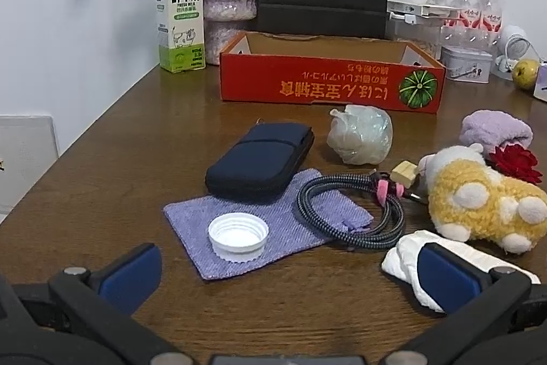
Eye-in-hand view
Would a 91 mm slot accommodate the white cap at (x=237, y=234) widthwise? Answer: yes
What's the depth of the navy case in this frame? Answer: I'd say 333 mm.
